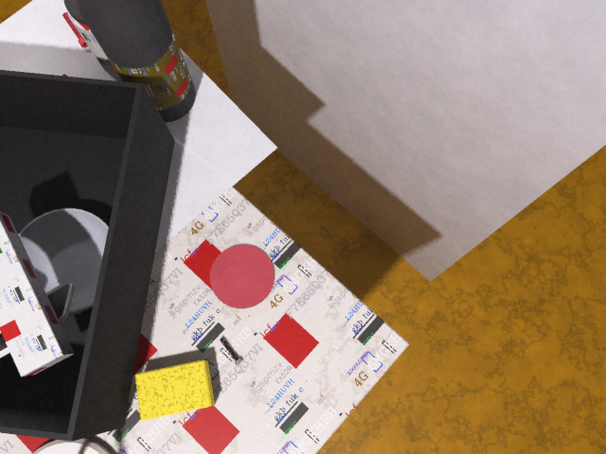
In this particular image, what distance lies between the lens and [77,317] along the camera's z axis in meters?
0.784

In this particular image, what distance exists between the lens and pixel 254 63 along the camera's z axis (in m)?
1.357

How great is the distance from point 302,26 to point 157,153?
1.355 feet

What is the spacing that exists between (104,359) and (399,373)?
1122mm

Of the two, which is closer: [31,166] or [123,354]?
[123,354]

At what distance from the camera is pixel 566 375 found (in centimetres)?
162.5

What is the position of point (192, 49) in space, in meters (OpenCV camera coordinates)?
(-0.358, -0.576, 1.891)

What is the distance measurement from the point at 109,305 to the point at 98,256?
168 mm

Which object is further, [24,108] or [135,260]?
[24,108]

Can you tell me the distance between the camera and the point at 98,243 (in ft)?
2.627

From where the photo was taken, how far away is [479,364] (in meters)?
1.634

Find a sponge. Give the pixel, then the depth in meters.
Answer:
(174, 390), 0.728 meters

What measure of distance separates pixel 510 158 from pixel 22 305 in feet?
2.255

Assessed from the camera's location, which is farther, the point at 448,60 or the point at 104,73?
the point at 104,73

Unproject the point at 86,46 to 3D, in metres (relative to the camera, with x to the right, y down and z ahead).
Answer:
(-0.329, -0.275, 0.887)

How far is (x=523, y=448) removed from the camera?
1578 millimetres

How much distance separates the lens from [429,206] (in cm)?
125.2

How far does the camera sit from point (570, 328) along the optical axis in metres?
1.656
